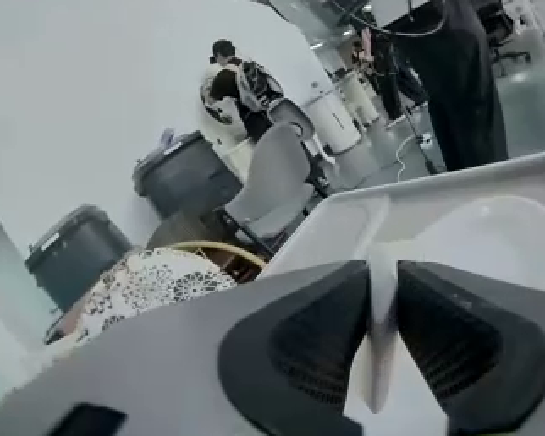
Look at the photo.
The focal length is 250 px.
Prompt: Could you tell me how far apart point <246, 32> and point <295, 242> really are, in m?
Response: roughly 3.183 metres

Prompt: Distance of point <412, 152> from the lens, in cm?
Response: roughly 170.1 centimetres

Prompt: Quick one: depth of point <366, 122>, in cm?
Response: roughly 311.2 centimetres

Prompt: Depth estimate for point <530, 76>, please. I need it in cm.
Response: roughly 107.2 centimetres

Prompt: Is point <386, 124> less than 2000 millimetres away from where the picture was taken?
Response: no

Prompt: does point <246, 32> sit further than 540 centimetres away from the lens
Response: no

